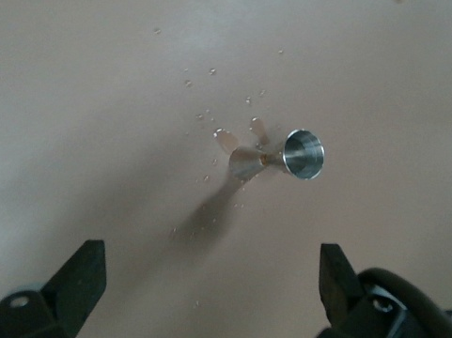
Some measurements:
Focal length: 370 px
To point right at the metal jigger at (299, 157), I need to shift 7.1 cm to the right and 1.4 cm up.
Moving straight along its axis, the tool tip reaches the level of the metal jigger at (299, 157) after 18.9 cm.
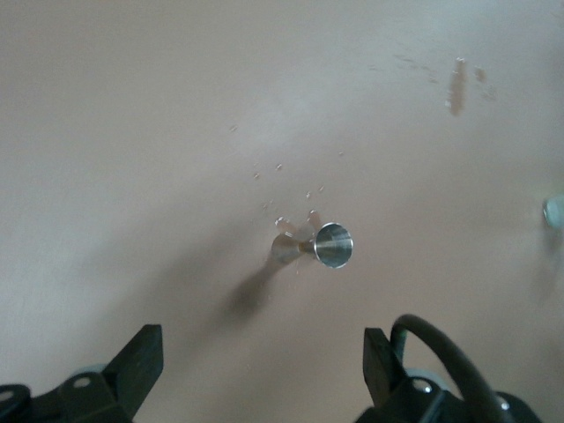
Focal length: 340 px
To point right at the metal jigger at (328, 242), I need to shift 5.8 cm to the right and 1.3 cm up.
Moving straight along its axis, the tool tip reaches the level of the metal jigger at (328, 242) after 21.7 cm.
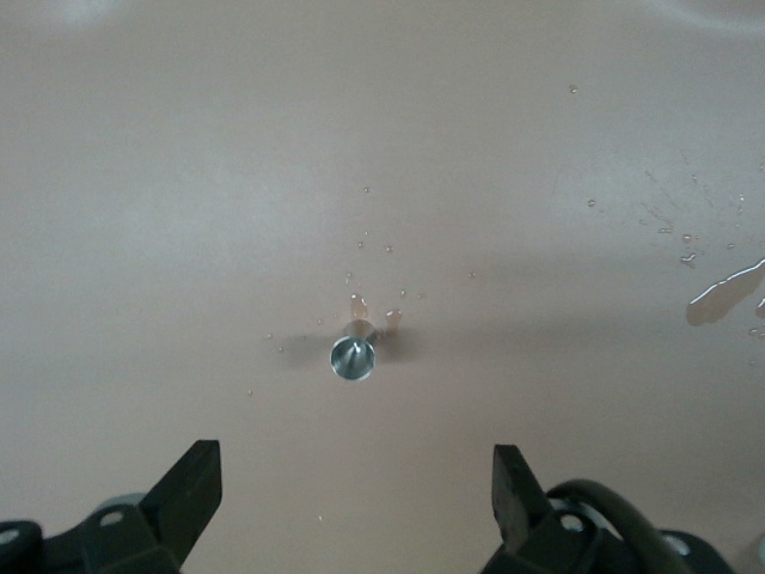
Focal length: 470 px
Moving straight along its axis, the tool tip reaches the level of the metal jigger at (352, 358) after 33.0 cm.
